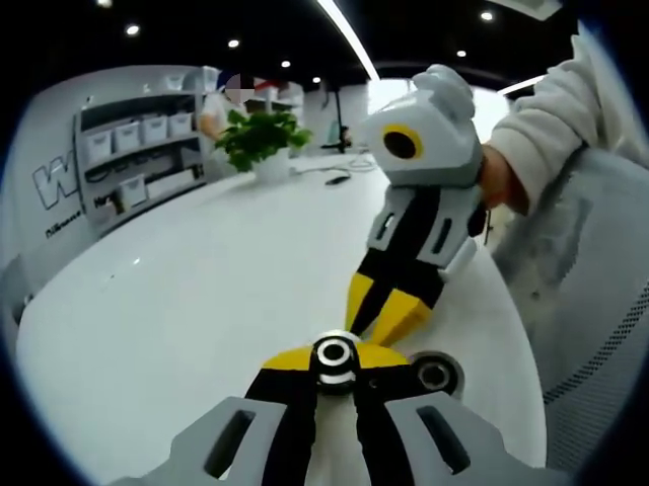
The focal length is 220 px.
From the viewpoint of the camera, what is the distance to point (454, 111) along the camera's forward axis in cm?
10.0

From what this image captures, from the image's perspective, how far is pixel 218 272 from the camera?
0.815ft

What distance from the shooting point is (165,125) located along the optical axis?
1389mm

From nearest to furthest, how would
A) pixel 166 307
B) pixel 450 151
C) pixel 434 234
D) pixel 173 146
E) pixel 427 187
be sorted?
pixel 450 151, pixel 434 234, pixel 427 187, pixel 166 307, pixel 173 146

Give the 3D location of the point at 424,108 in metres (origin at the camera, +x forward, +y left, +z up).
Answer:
(0.099, -0.055, 0.082)

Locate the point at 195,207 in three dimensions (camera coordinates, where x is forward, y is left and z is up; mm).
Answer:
(599, 440, 137)

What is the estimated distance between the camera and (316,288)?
0.698 ft

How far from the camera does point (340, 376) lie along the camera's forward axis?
0.362 feet

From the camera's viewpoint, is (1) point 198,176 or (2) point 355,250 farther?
(1) point 198,176

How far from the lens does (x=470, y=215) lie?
0.12 metres

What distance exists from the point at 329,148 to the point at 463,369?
212.2 centimetres

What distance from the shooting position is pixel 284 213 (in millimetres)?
425

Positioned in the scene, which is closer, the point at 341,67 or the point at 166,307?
the point at 166,307

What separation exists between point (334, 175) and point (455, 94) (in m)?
0.72

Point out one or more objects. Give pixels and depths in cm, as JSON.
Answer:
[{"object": "wheel", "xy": [334, 354], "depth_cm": 12.5}]

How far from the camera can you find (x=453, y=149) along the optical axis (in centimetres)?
10.6

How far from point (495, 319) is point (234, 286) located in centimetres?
26.6

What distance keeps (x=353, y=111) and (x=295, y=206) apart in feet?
15.71
